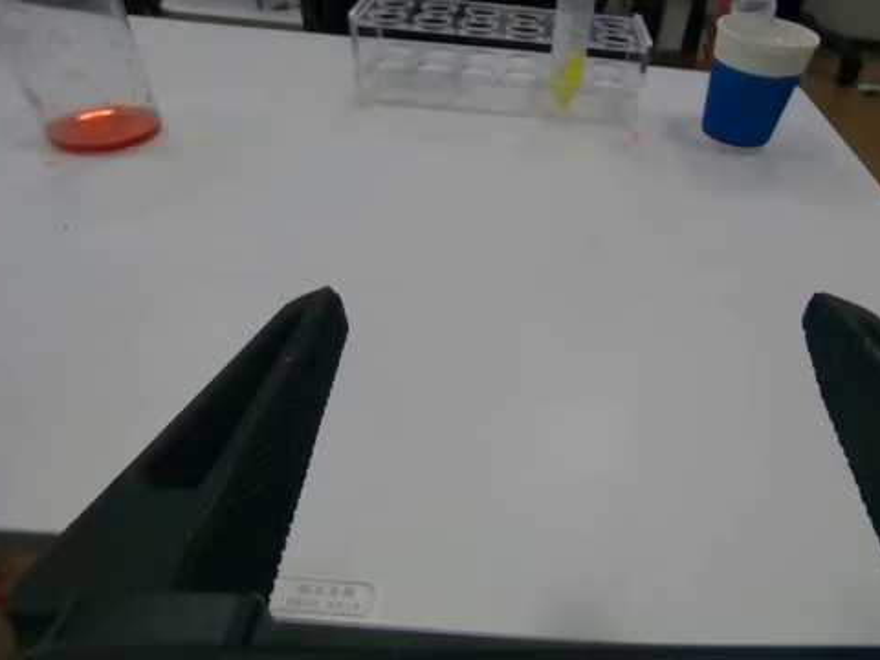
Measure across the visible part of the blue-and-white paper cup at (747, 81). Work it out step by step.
Real size ≈ 6.3 cm
Endpoints: (711, 76), (792, 89)
Apparent size = sqrt((792 - 711)^2 + (89 - 76)^2) = 82 px
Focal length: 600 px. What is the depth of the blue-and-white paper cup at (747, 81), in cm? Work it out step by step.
Depth = focal length * real size / apparent size = 600 * 6.3 / 82 = 46.1 cm
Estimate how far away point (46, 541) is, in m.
0.224
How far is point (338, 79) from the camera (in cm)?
54.0
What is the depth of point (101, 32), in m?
0.373
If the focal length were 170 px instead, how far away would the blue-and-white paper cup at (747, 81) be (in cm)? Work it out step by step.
Depth = focal length * real size / apparent size = 170 * 6.3 / 82 = 13.1 cm
